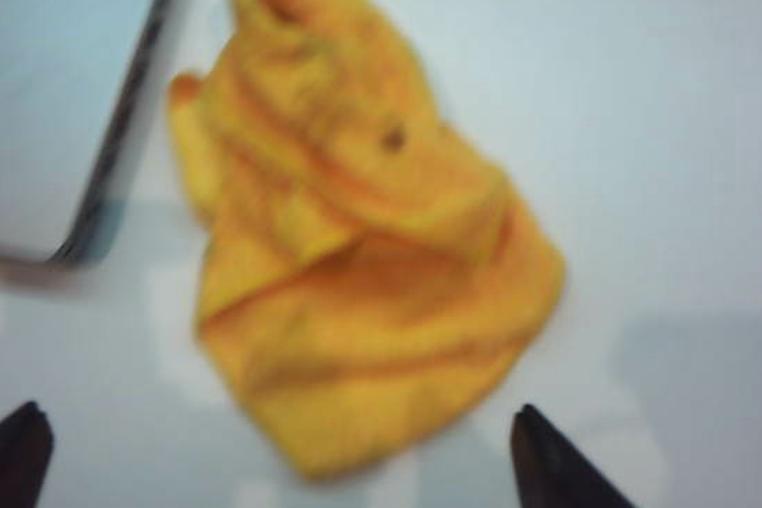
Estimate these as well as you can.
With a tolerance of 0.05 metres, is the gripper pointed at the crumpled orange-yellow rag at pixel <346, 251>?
nope
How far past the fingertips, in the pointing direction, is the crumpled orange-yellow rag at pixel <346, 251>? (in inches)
5.4
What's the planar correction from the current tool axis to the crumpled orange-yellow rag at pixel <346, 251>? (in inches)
0.3 right, then 2.9 down
